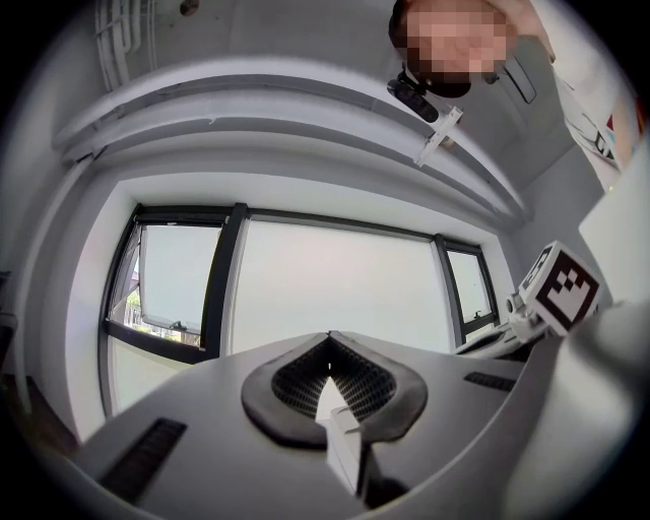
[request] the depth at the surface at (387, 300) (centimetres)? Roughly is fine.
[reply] 97 cm.
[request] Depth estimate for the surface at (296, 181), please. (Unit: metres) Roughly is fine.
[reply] 0.74 m.
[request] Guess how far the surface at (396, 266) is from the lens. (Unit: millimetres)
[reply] 1098 mm.
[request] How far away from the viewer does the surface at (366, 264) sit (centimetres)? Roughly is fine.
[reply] 104 cm.
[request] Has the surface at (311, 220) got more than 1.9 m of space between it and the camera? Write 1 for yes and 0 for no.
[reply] 0
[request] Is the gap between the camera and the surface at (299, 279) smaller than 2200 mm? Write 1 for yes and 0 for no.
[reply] 1
